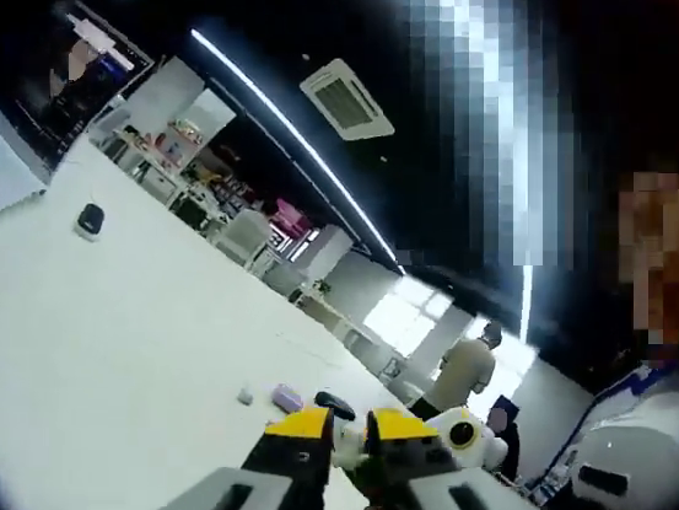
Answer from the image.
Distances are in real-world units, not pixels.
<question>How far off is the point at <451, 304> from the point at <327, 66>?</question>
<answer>~15.3 ft</answer>
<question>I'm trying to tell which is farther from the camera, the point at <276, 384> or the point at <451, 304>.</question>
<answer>The point at <451, 304></answer>
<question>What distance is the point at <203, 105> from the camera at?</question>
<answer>~10.0 ft</answer>
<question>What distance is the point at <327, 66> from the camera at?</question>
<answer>~6.4 ft</answer>
